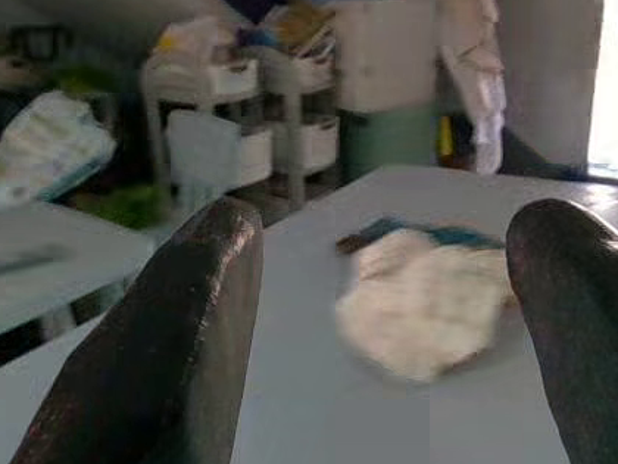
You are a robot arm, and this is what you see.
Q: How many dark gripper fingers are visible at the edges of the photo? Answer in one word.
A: Two
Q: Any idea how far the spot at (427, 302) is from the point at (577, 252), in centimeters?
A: approximately 27.1 centimeters
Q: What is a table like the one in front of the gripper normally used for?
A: It is normally used as a flat surface for putting things on or working at.
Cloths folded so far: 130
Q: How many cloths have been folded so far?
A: So far, 130 cloths have been folded.
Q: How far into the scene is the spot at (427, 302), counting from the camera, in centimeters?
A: approximately 34.6 centimeters
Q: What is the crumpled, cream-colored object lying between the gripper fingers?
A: It looks like a crumpled piece of cloth.
